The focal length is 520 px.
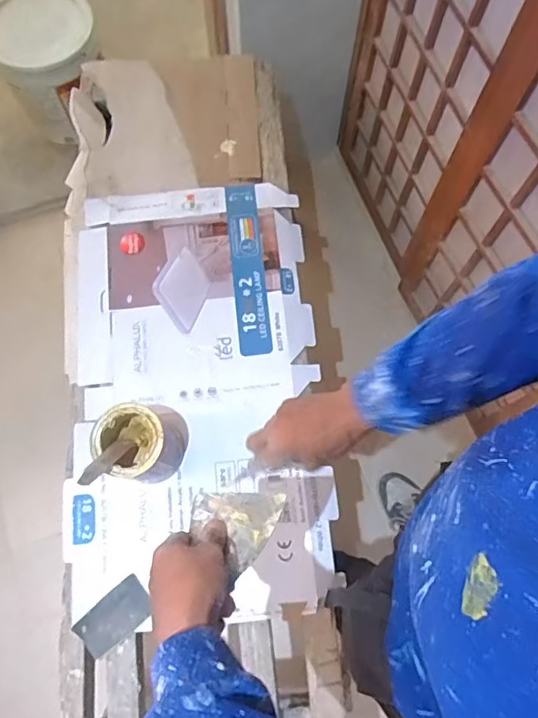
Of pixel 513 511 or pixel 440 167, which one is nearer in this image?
pixel 513 511

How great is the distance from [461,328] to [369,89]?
117.3 centimetres

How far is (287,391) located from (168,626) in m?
0.569

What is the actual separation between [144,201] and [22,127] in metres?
1.096

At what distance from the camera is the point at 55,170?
5.949 ft

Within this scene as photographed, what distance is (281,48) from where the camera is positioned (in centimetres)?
143.0

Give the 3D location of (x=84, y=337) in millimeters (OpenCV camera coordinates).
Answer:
(-344, -39, 971)

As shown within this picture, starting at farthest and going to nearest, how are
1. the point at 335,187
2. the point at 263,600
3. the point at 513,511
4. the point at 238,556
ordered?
the point at 335,187
the point at 263,600
the point at 238,556
the point at 513,511

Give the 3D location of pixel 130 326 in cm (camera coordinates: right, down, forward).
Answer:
(-25.8, -6.0, 97.1)

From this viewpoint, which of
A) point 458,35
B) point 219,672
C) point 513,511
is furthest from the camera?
point 458,35

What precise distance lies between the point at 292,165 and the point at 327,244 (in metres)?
0.274

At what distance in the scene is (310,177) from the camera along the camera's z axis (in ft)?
5.562

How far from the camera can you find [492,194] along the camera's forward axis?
98.9cm

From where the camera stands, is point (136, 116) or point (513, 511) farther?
point (136, 116)

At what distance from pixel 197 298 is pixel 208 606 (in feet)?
2.184

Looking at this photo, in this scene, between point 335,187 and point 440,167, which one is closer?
point 440,167

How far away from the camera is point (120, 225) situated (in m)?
1.027

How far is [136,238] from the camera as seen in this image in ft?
3.352

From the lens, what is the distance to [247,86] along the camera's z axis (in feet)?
3.701

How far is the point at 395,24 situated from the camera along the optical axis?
3.840ft

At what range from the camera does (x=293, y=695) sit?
121.2cm

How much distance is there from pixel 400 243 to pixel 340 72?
0.506 m

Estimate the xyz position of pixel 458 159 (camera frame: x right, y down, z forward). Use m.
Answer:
(0.385, -0.404, 1.059)
